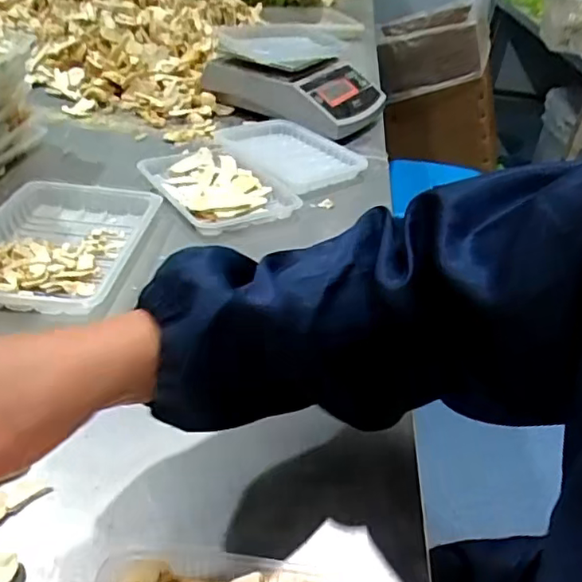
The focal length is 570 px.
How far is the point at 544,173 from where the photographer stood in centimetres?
30.9

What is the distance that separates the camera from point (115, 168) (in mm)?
720

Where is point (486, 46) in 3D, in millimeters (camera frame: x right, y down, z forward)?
(674, -839, 1999)

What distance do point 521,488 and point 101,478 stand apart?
52.7cm

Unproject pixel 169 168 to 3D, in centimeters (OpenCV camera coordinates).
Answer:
(-14.8, -14.9, 71.6)

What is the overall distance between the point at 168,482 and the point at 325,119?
60.0 cm

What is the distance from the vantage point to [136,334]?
0.854 feet

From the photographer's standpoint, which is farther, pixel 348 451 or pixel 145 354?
pixel 348 451

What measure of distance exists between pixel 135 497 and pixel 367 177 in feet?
1.77

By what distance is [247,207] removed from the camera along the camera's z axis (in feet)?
2.10

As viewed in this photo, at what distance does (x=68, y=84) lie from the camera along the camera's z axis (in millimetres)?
882

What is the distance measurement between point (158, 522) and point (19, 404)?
163 mm

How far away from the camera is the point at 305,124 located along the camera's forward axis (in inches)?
32.36

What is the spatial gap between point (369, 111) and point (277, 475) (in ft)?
2.21

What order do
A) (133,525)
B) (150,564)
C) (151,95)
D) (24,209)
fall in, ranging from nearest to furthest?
(150,564), (133,525), (24,209), (151,95)

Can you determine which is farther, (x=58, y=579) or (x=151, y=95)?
(x=151, y=95)

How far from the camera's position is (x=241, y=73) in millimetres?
857

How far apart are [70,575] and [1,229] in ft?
1.17

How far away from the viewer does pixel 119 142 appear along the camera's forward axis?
2.530ft

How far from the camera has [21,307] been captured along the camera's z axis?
1.590ft

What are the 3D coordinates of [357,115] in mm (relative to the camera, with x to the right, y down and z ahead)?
(101, -266, 882)

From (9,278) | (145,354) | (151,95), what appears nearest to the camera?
(145,354)

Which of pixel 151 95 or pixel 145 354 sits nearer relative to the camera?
pixel 145 354
